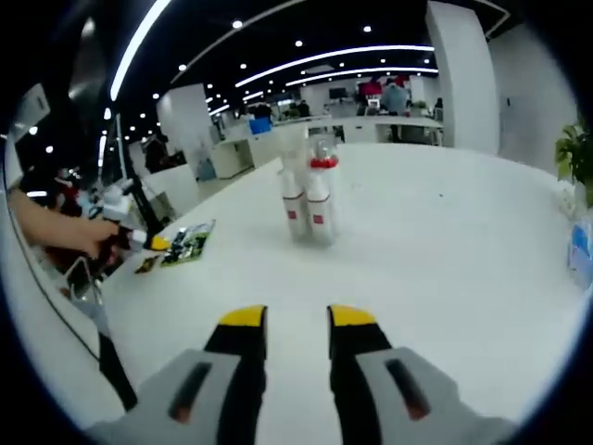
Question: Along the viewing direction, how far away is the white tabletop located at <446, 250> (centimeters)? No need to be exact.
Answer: approximately 24 centimeters

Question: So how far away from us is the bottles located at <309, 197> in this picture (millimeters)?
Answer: approximately 272 millimeters

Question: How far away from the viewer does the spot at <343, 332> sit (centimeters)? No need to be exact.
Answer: approximately 8 centimeters

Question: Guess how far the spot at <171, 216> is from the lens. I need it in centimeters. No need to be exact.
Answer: approximately 181 centimeters

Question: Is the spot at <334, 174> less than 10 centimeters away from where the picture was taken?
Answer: nope

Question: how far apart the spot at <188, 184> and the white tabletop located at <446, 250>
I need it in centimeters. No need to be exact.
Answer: approximately 219 centimeters

